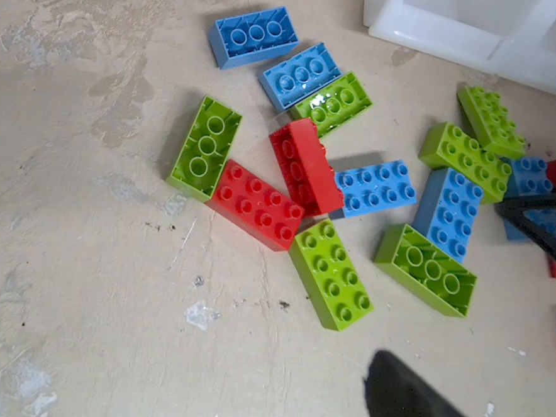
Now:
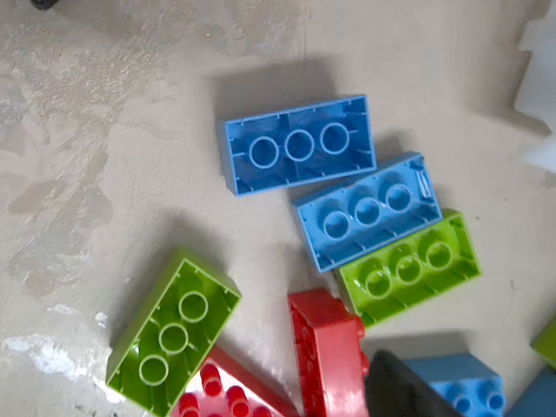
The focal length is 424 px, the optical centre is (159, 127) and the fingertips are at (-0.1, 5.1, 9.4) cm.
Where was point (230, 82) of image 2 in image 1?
[211, 17]
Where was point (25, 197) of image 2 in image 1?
[98, 85]
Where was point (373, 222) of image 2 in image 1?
[307, 81]
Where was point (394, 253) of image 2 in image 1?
[322, 96]
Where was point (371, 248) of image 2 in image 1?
[309, 93]
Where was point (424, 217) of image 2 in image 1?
[333, 76]
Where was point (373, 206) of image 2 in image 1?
[304, 72]
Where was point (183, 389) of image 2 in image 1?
[218, 176]
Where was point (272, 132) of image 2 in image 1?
[241, 26]
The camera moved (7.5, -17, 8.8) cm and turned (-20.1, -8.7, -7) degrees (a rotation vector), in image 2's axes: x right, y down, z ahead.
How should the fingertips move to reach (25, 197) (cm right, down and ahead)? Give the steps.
Match in image 1: (98, 85)
Lens distortion: small
Without the rotation = (98, 85) rotated by (20.1, 8.7, 7) degrees = (176, -80)
Shift in y = -80 − 197 = -277 px
Pixels from centre = -80 − 127 = -207 px
Depth = (focal length × move down − pixels from centre × move ahead) ÷ shift = (424 × (-17) − (-207) × 8.8) ÷ (-277) = (-7208 − (-1821.6)) ÷ (-277) = -5386.4 ÷ (-277) = 19.4 cm
Right of the camera ≈ -6.1 cm
Down from the camera ≈ 3.0 cm
Offset = (right, down, depth) − fingertips = (-6.1, 3.0, 19.4) − (-0.1, 5.1, 9.4) = (-6.0, -2.1, 10.0) cm
Would the fingertips close on that exact spot? no
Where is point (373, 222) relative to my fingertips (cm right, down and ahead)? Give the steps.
Match in image 1: (307, 81)
Lens distortion: small
Without the rotation = (307, 81) rotated by (20.1, 8.7, 7) degrees = (420, -65)
Shift in y = -65 − 222 = -287 px
Pixels from centre = -65 − 127 = -192 px
Depth = (focal length × move down − pixels from centre × move ahead) ÷ shift = (424 × (-17) − (-192) × 8.8) ÷ (-287) = (-7208 − (-1689.6)) ÷ (-287) = -5518.4 ÷ (-287) = 19.2 cm
Right of the camera ≈ 9.8 cm
Down from the camera ≈ 4.0 cm
Offset = (right, down, depth) − fingertips = (9.8, 4.0, 19.2) − (-0.1, 5.1, 9.4) = (9.9, -1.1, 9.8) cm
Would the fingertips close on that exact spot? no
